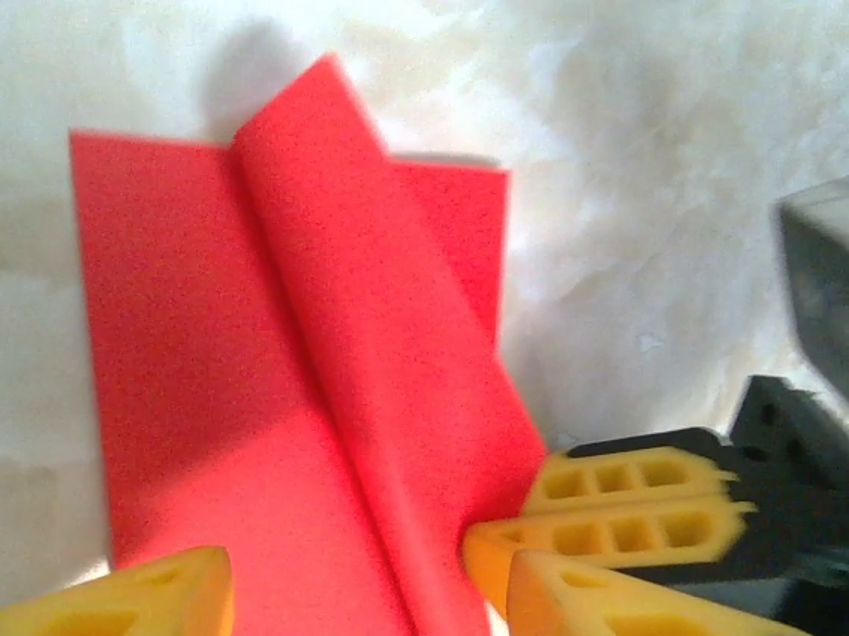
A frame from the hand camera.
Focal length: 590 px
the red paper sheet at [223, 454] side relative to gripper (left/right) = left
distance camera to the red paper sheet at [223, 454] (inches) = 4.3
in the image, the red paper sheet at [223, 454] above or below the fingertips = above
